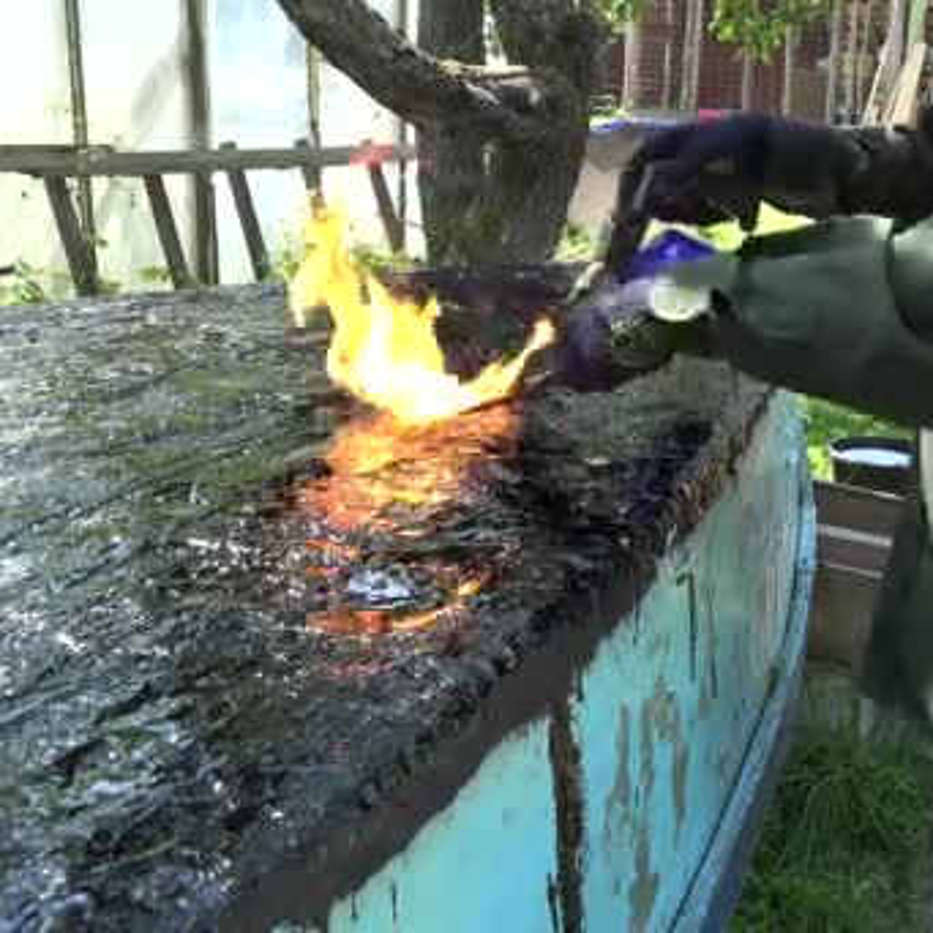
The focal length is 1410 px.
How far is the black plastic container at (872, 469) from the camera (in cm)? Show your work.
Edges: (827, 454), (915, 465)
True size ≈ 28.9 cm
Size in the image = √((915 - 827)² + (465 - 454)²) = 89 px
Distance = focal length × true size / size in the image = 1410 × 28.9 / 89 = 457.9 cm
